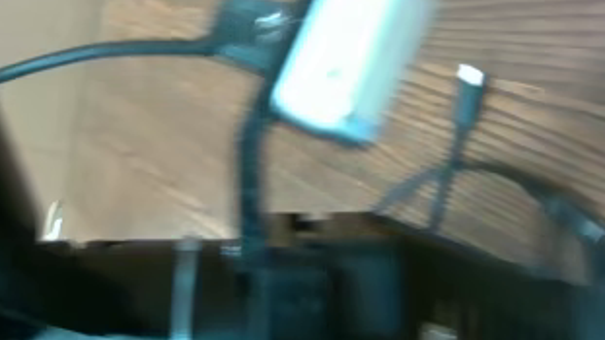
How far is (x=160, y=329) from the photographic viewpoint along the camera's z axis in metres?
0.14

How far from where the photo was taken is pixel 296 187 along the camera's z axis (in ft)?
1.51

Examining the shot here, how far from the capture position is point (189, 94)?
601mm

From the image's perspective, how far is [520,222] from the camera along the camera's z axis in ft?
1.07

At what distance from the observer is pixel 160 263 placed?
0.15 meters

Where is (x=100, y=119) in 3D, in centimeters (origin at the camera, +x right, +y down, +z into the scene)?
(-25.4, -6.4, 77.4)

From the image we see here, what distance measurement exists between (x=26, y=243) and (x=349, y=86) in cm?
8.0

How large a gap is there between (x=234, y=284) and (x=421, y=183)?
0.803 ft

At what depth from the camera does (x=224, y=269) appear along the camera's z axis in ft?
0.50

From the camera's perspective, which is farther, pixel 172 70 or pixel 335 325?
pixel 172 70

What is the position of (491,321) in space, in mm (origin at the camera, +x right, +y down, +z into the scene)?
(44, 36, 153)

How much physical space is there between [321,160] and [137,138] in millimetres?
311

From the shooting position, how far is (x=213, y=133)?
561 mm

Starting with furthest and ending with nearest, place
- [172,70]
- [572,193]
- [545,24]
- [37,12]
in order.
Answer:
[37,12] → [172,70] → [545,24] → [572,193]

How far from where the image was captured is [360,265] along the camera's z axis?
13.9cm

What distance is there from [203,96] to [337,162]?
19.7 centimetres

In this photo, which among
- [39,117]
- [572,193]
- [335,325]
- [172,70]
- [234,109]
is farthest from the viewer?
[39,117]

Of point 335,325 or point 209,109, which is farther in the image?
point 209,109

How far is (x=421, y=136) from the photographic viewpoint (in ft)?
1.25

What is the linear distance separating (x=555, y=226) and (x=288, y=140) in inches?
8.43

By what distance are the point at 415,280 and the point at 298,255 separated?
27mm

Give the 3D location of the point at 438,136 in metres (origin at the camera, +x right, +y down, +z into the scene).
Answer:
(0.076, -0.018, 0.371)

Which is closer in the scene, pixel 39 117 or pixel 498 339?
pixel 498 339
